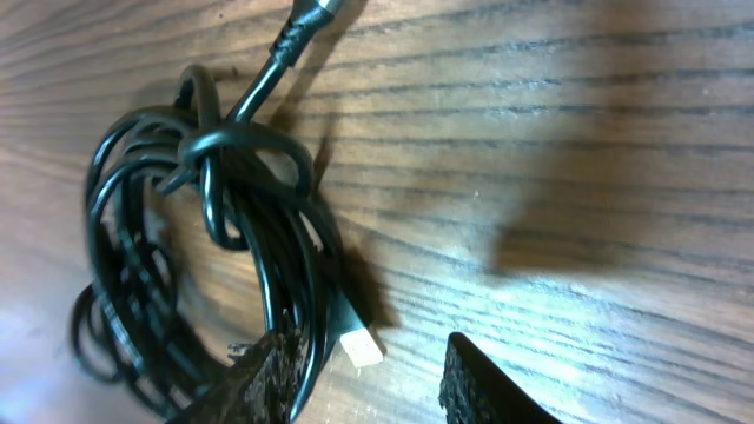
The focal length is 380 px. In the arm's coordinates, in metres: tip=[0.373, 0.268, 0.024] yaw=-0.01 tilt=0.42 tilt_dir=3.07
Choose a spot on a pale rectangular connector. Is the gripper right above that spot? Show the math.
Pale rectangular connector: at (362, 346)
Spot straight below the gripper: (413, 286)
Error right in the picture ≈ -0.018 m
Error up in the picture ≈ -0.031 m
Picture right, in the arm's axes = (cos(yaw), sin(yaw)) = (cos(-0.01), sin(-0.01)) = (1.000, -0.010)
Picture up, in the arm's axes = (-sin(yaw), cos(yaw)) = (0.010, 1.000)
Move = error right × picture right + error up × picture up = -0.018 × (1.000, -0.010) + (-0.031) × (0.010, 1.000) = (-0.018, -0.031) m
Target = tip + move = (0.373, 0.268) + (-0.018, -0.031) = (0.355, 0.237) m
Distance to move = √((-0.018)² + (-0.031)²) = 0.036 m
Lined up (within 0.02 m)? 0.036 ≥ 0.02, so no
